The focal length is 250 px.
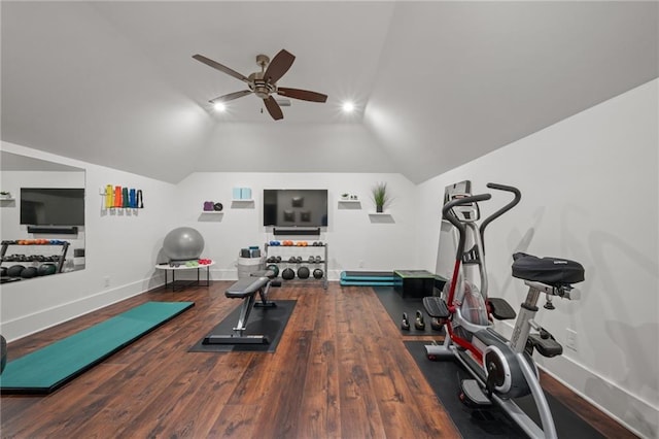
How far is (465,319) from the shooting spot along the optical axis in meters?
1.98

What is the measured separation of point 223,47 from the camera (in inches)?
104

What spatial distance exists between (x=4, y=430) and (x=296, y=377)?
5.89ft

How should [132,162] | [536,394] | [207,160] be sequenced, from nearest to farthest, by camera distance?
[536,394]
[132,162]
[207,160]

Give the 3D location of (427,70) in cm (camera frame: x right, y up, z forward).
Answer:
(99, 150, 248)

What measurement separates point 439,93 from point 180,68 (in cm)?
299

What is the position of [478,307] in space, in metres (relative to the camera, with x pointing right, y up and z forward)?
(1.16, -0.68, 1.92)

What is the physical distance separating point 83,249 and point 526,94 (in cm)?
533

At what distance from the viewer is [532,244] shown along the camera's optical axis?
2.22 metres

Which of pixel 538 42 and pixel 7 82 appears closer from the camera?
pixel 538 42

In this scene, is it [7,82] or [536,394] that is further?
[7,82]

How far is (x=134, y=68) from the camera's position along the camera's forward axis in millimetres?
2701

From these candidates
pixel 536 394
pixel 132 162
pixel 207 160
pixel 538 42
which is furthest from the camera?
pixel 207 160

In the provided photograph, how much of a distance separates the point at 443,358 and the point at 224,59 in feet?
12.7

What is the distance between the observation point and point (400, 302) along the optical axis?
13.0ft

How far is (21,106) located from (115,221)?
188cm

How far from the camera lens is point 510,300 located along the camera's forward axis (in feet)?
8.16

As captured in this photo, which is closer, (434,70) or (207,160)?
(434,70)

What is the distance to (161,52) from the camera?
264 centimetres

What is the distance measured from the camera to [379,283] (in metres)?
4.91

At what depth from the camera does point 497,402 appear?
165 cm

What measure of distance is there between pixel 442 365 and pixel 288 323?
1.77 metres

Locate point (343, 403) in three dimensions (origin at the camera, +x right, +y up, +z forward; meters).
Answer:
(0.10, -1.30, 1.75)
